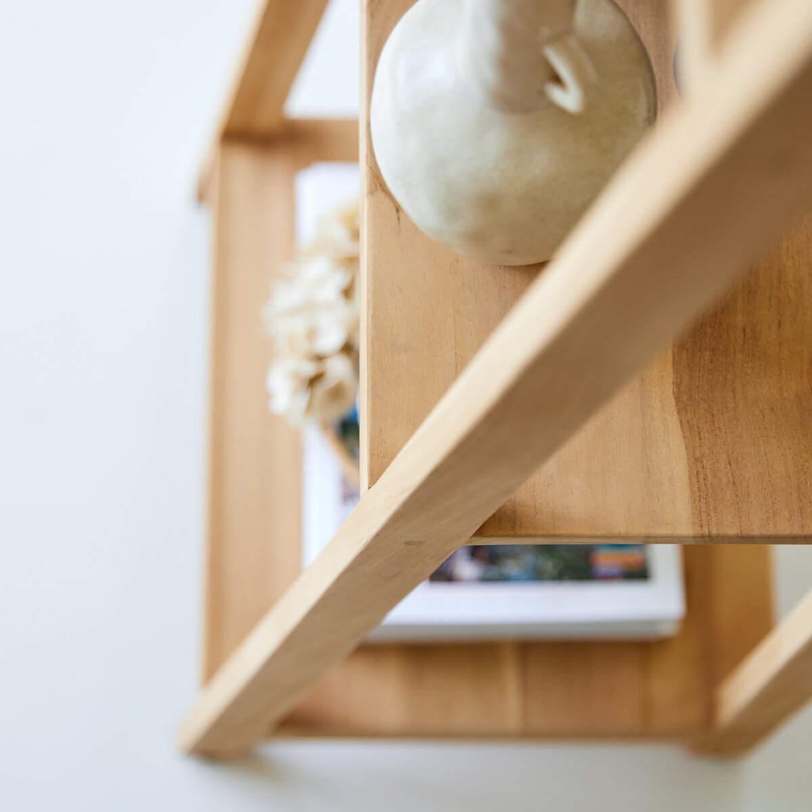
Input: How far off is the wooden shelf board at pixel <419, 670> from the white dried flower at pixel <317, 325>? (Unit: cm)
Output: 20.5 cm
Input: Let me know whether the wooden shelf board at pixel <419, 670> exceeds 20 cm in width. Answer yes or no.
Output: Yes
